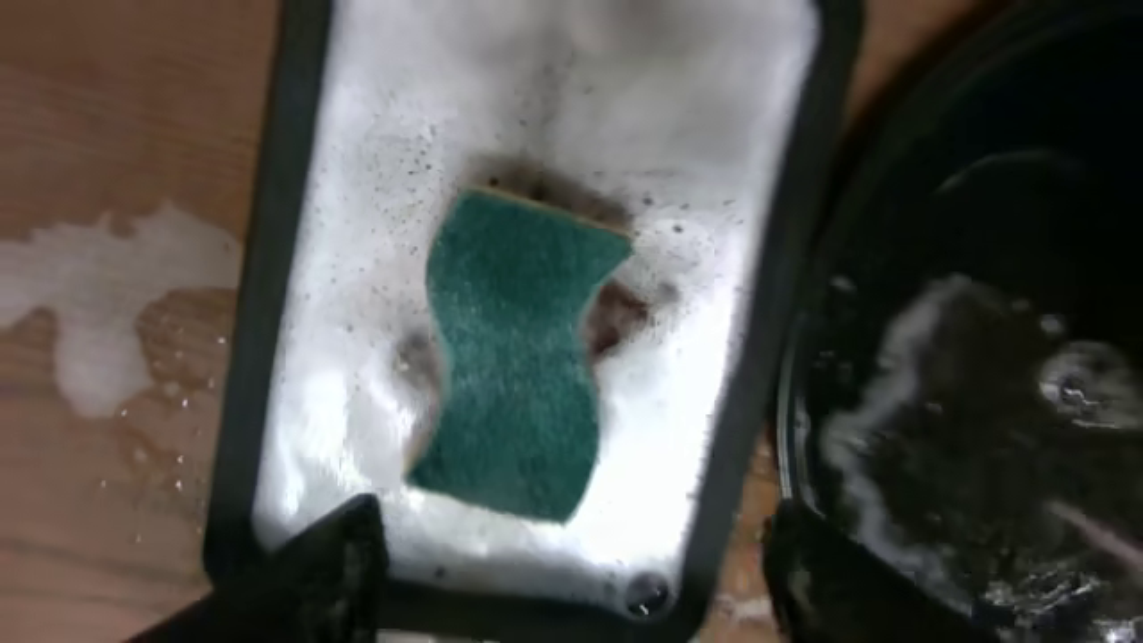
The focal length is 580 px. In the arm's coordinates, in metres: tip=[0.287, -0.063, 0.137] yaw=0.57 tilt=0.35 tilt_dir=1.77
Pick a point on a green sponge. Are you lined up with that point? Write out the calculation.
Green sponge: pixel (518, 349)
Spot straight below the gripper: (528, 371)
Error right in the image ≈ -0.003 m
Error up in the image ≈ 0.008 m
Image right, in the arm's axes = (cos(yaw), sin(yaw)) = (cos(0.57), sin(0.57)) = (0.842, 0.540)
Image up, in the arm's axes = (-sin(yaw), cos(yaw)) = (-0.540, 0.842)
Move = error right * image right + error up * image up = -0.003 * (0.842, 0.540) + 0.008 * (-0.540, 0.842) = (-0.007, 0.005) m
Target = tip + move = (0.287, -0.063) + (-0.007, 0.005) = (0.280, -0.058) m
Distance to move = sqrt((-0.007)^2 + 0.005^2) = 0.009 m
Lined up (within 0.02 m)? 0.009 < 0.02, so yes
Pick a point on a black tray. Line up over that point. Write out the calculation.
Black tray: pixel (765, 268)
Spot straight below the gripper: (528, 371)
Error right in the image ≈ 0.098 m
Error up in the image ≈ 0.037 m
Image right, in the arm's axes = (cos(yaw), sin(yaw)) = (cos(0.57), sin(0.57)) = (0.842, 0.540)
Image up, in the arm's axes = (-sin(yaw), cos(yaw)) = (-0.540, 0.842)
Move = error right * image right + error up * image up = 0.098 * (0.842, 0.540) + 0.037 * (-0.540, 0.842) = (0.063, 0.084) m
Target = tip + move = (0.287, -0.063) + (0.063, 0.084) = (0.350, 0.021) m
Distance to move = sqrt(0.063^2 + 0.084^2) = 0.105 m
Already lined up (within 0.02 m)? 0.105 >= 0.02, so no
